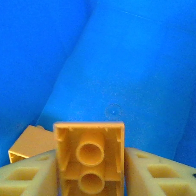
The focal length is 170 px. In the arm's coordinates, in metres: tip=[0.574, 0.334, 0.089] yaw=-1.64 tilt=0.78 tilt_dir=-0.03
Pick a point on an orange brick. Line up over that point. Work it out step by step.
Orange brick: pixel (89, 140)
Where the gripper would land: (92, 156)
Offset right in the picture ≈ -0.001 m
Offset up in the picture ≈ 0.008 m
Picture right, in the arm's axes = (cos(yaw), sin(yaw)) = (cos(-1.64), sin(-1.64)) = (-0.069, -0.998)
Picture up, in the arm's axes = (-sin(yaw), cos(yaw)) = (0.998, -0.069)
Move = offset right * picture right + offset up * picture up = -0.001 * (-0.069, -0.998) + 0.008 * (0.998, -0.069) = (0.008, 0.000) m
Goal = tip + move = (0.574, 0.334) + (0.008, 0.000) = (0.582, 0.334) m
Length of the move = sqrt(0.008^2 + 0.000^2) = 0.008 m
Already lined up (within 0.02 m)? 0.008 < 0.02, so yes
